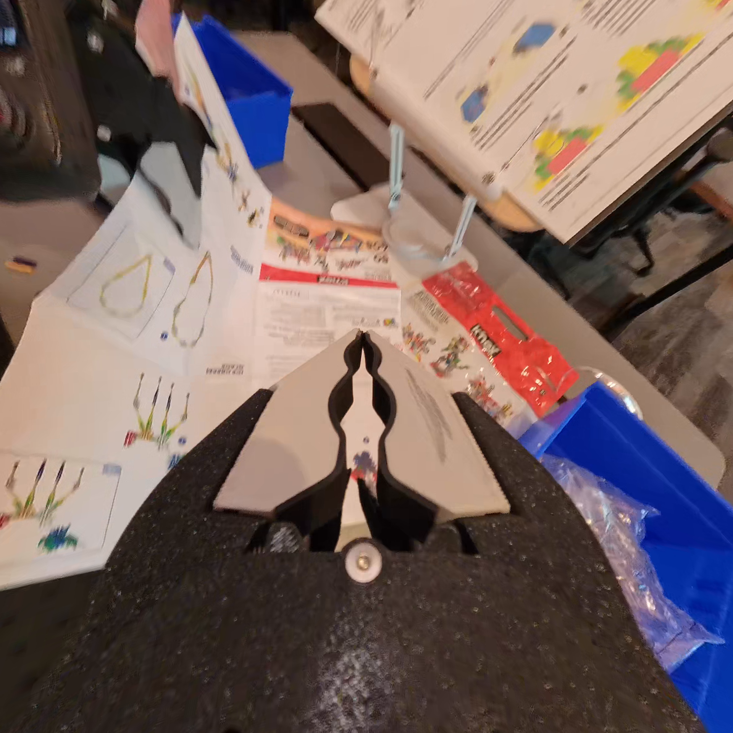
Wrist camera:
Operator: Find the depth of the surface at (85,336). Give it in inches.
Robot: 7.9 in
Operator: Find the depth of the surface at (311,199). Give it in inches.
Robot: 19.7 in
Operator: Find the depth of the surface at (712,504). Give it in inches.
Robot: 11.7 in
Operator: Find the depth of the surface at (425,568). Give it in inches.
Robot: 2.0 in
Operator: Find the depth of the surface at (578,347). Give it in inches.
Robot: 19.3 in
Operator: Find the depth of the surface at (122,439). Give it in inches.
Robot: 8.7 in
